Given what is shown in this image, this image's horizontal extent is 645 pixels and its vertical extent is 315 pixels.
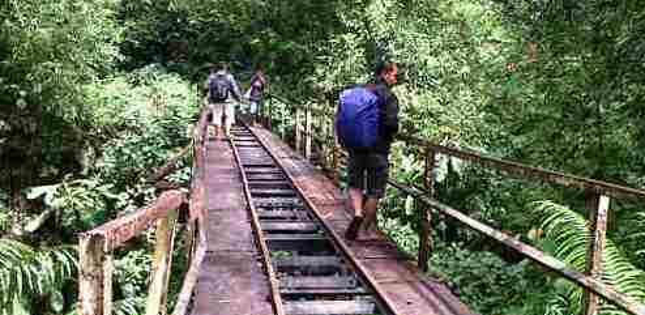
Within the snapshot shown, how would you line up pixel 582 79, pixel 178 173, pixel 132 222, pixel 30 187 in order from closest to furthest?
pixel 132 222, pixel 582 79, pixel 178 173, pixel 30 187

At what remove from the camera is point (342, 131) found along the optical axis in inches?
240

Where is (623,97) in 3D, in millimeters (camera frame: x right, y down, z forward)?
(2901, -579, 6065)

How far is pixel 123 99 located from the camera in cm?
1715

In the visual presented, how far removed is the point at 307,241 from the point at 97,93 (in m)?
10.3

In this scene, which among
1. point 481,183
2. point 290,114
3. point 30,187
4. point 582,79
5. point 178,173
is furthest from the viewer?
point 290,114

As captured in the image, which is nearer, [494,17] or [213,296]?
[213,296]

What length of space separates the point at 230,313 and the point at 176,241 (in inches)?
289

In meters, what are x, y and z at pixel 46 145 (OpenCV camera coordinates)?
(-6.64, -0.28, 15.30)

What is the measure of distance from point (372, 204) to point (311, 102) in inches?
531

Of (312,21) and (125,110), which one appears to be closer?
(125,110)

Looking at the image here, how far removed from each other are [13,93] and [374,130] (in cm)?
1071

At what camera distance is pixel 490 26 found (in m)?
15.0

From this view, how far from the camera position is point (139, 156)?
14200mm

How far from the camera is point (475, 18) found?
49.7 feet

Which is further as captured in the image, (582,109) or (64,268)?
(582,109)

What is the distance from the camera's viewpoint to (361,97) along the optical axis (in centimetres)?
591

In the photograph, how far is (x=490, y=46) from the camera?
50.9ft

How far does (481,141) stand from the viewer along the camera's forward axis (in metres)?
11.8

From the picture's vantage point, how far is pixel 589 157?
6.76m

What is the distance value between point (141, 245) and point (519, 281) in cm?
729

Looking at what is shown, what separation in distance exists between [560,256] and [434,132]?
741cm

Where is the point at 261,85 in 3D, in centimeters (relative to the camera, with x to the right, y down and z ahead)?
(-189, -223, 1966)
